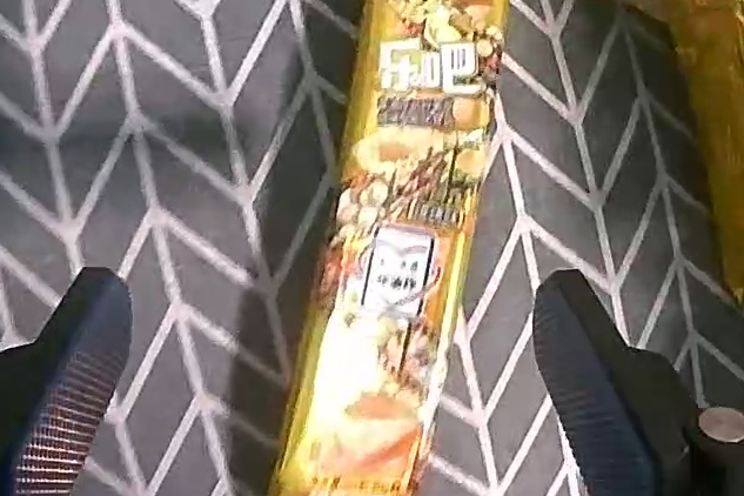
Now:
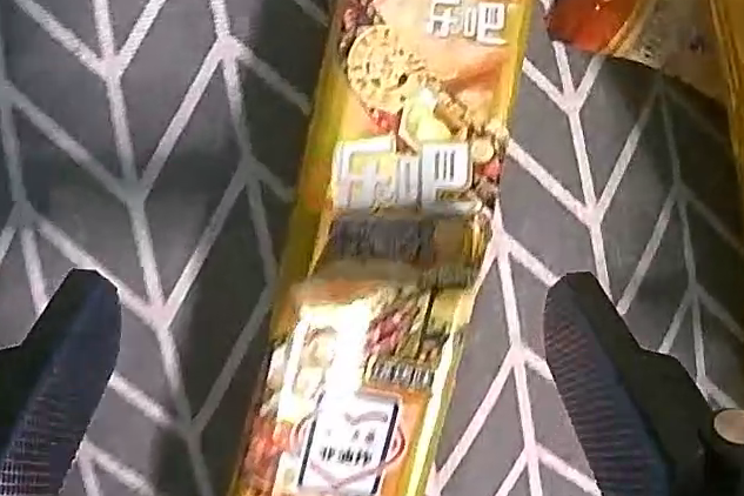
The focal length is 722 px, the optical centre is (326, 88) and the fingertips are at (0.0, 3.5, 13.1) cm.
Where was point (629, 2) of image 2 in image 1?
out of view
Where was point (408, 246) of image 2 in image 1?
[435, 117]
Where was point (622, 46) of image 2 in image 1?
out of view
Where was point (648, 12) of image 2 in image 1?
out of view
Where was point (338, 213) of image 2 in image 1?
[383, 93]
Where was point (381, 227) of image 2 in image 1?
[414, 103]
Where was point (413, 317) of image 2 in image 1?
[441, 170]
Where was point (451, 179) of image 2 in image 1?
[463, 68]
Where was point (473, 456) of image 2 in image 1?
[493, 310]
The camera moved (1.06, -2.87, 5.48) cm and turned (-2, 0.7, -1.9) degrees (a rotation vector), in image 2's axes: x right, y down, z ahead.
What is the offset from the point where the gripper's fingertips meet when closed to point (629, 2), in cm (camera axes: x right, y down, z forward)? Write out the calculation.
Match in image 1: out of view, so can't triangulate
Depth ≈ 16.0 cm
Right of the camera ≈ 7.2 cm
Down from the camera ≈ -2.0 cm
From the fingertips = (right, down, depth) − fingertips = (7.2, -2.0, 16.0) − (0.0, 3.5, 13.1) = (7.2, -5.5, 2.9) cm
Would closing now pinch that exact spot? no
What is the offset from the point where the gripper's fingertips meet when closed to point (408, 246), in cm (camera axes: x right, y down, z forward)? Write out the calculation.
Match in image 1: (435, 117)
Lens distortion: small
Without the rotation = (435, 117) rotated by (2, -0.7, 1.9) degrees = (425, 95)
Disparity in y = 95 − 246 = -151 px
Pixels from centre = 95 − 88 = 7 px
Depth = (focal length × move down − pixels from centre × move ahead) / disparity = (722 × (-2.87) − 7 × 5.48) / (-151) = (-2072.14 − 38.36) / (-151) = -2110.5 / (-151) = 14.0 cm
Right of the camera = (x − centre x) × depth / focal length = (408 − 326) × 14.0 / 722 = 1.6 cm
Down from the camera = (y − centre y) × depth / focal length = (246 − 88) × 14.0 / 722 = 3.1 cm
From the fingertips = (right, down, depth) − fingertips = (1.6, 3.1, 14.0) − (0.0, 3.5, 13.1) = (1.6, -0.4, 0.9) cm
Would closing now pinch that exact spot? maybe
